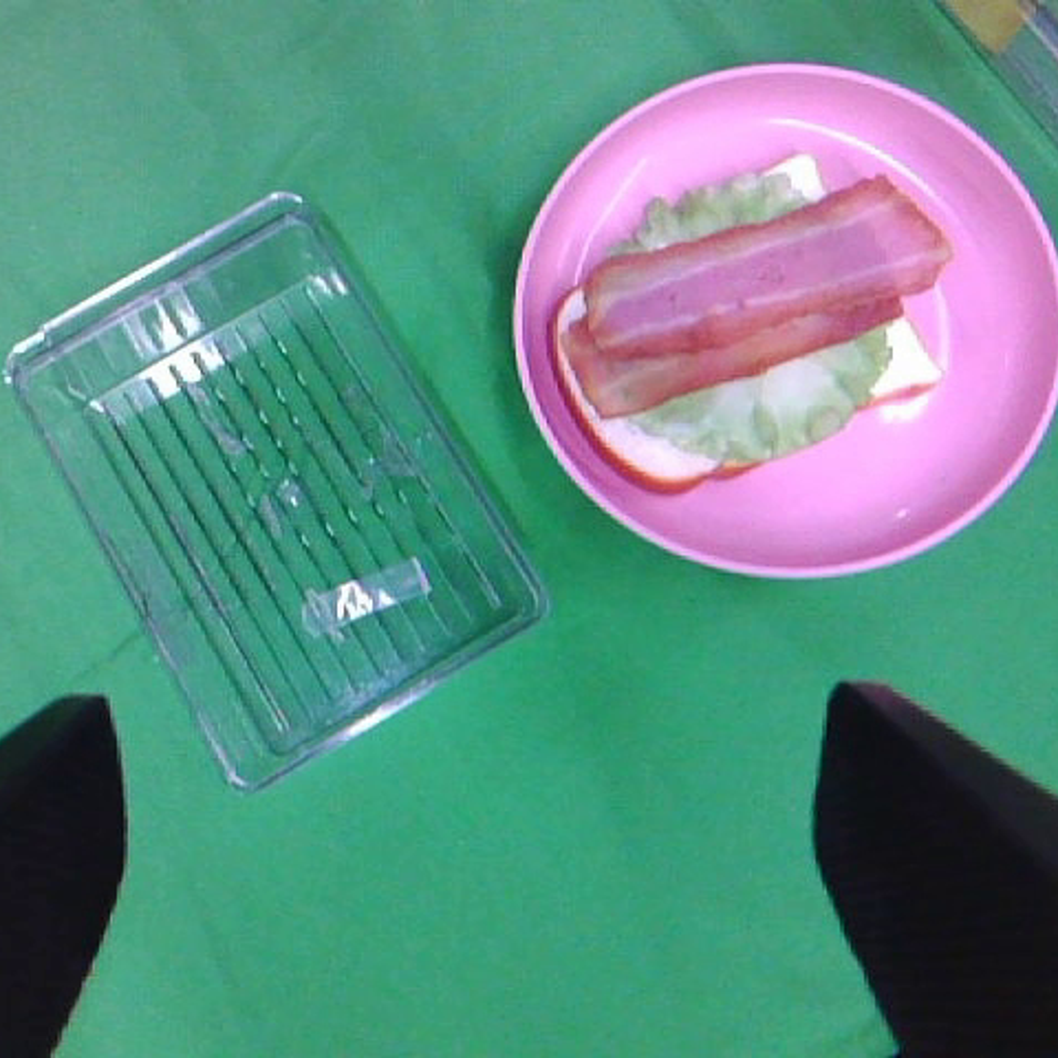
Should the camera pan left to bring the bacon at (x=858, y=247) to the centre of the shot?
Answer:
no
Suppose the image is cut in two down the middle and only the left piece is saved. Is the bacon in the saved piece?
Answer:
no
